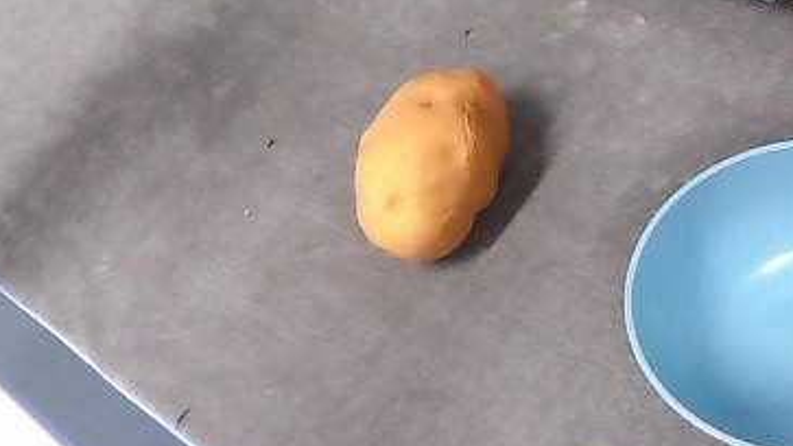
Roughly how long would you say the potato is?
approx. 94 mm
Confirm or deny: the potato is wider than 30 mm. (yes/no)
yes
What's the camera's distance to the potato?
approx. 429 mm
